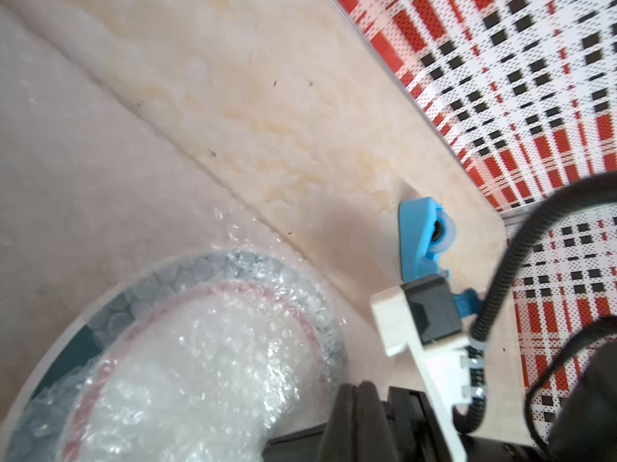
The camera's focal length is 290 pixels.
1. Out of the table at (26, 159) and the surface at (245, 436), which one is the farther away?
the surface at (245, 436)
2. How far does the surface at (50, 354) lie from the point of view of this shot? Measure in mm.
~132 mm
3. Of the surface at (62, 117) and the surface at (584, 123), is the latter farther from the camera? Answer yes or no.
yes
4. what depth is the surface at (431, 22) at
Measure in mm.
~404 mm
